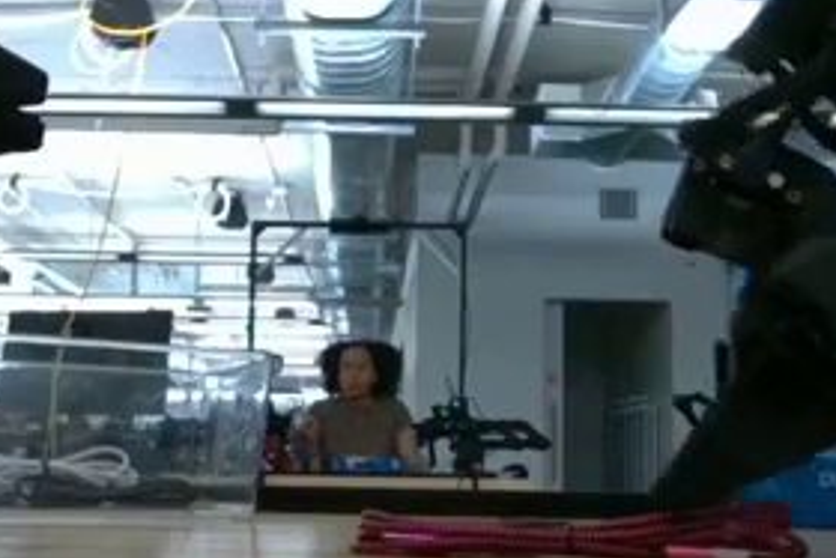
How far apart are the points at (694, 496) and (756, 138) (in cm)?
12.8
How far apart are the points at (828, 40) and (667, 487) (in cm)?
16.8
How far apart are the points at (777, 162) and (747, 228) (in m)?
0.03
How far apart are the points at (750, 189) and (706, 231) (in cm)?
3.6
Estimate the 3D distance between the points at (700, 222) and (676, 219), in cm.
0.9
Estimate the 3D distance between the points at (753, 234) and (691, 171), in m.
0.03
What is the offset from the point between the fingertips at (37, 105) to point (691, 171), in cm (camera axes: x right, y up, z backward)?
23.0, -1.7, -2.4
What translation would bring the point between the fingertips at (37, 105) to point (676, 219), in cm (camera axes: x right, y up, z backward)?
22.8, -3.3, -3.4
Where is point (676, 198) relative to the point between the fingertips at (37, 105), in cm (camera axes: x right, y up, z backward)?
22.8, -2.5, -3.6
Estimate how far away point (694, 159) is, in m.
0.35
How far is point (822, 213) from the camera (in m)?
0.35
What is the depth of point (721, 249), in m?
0.39
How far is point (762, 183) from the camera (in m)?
0.34
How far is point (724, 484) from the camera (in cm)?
34.0
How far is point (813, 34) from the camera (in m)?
0.35
